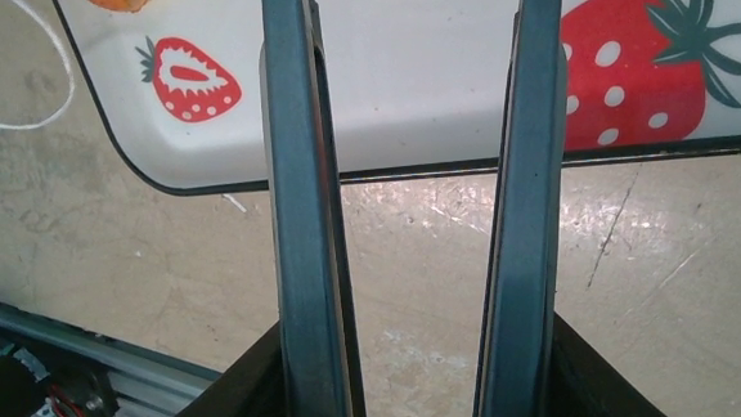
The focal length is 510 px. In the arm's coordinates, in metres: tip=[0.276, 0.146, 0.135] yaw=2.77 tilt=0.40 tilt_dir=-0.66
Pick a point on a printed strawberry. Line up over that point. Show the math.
Printed strawberry: at (645, 59)
Where the gripper would land: (419, 331)
Offset right in the image ≈ 0.036 m
Offset up in the image ≈ 0.031 m
Image right, in the arm's axes = (cos(yaw), sin(yaw)) = (cos(2.77), sin(2.77)) = (-0.932, 0.363)
Image up, in the arm's axes = (-sin(yaw), cos(yaw)) = (-0.363, -0.932)
Move = offset right * image right + offset up * image up = 0.036 * (-0.932, 0.363) + 0.031 * (-0.363, -0.932) = (-0.045, -0.016) m
Goal = tip + move = (0.276, 0.146) + (-0.045, -0.016) = (0.231, 0.130) m
Length of the move = sqrt((-0.045)^2 + (-0.016)^2) = 0.048 m
Lined up before the move (within 0.02 m)? 0.048 >= 0.02, so no
